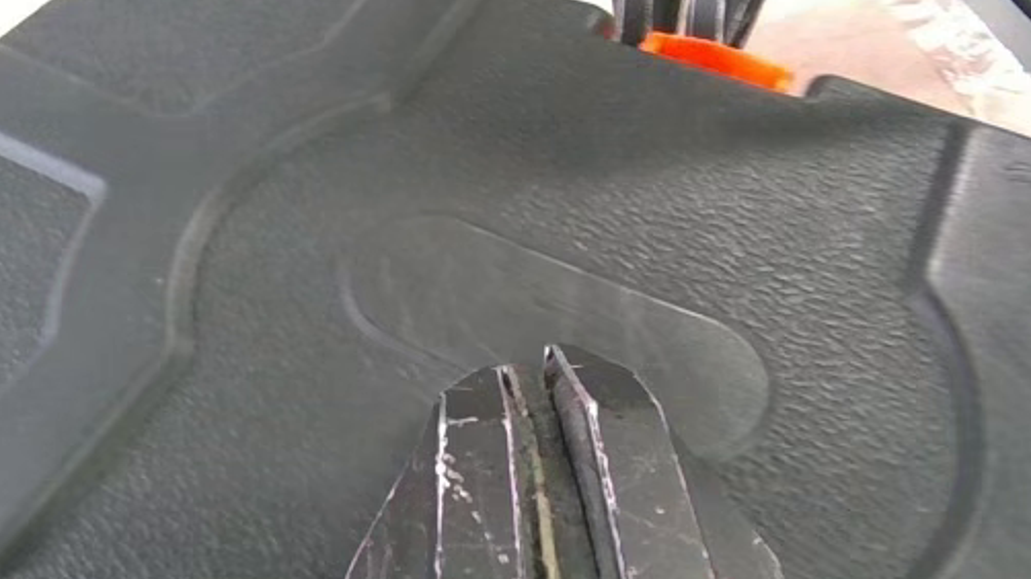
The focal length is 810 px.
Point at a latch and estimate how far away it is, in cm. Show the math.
Pixel: (703, 54)
Edges: (647, 36), (794, 82)
Span in the image = √((794 − 647)² + (82 − 36)²) = 154 px
Actual span ≈ 2.8 cm
Depth = focal length × actual span ÷ span in the image = 810 × 2.8 ÷ 154 = 14.7 cm
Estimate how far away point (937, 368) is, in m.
0.111
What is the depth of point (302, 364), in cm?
11.7
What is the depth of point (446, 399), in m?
0.106
